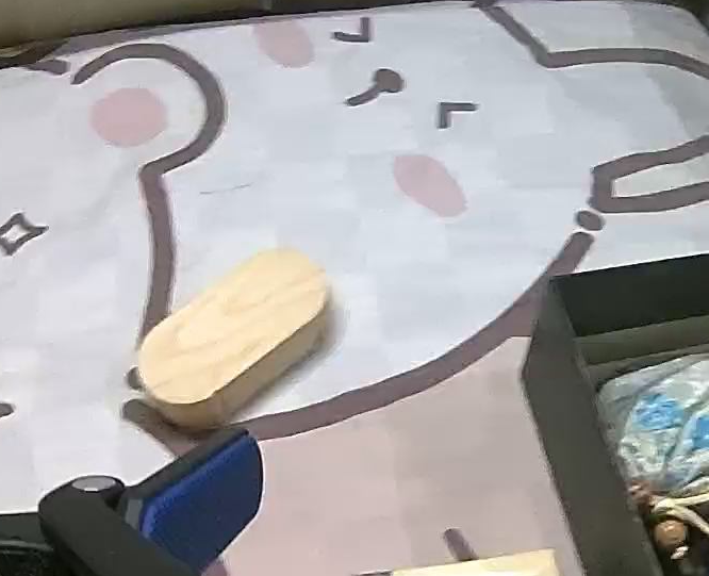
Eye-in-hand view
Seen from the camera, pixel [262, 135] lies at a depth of 0.43m.
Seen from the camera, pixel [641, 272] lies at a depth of 0.30m.
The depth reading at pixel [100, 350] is 0.35m.
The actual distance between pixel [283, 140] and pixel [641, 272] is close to 0.21m.
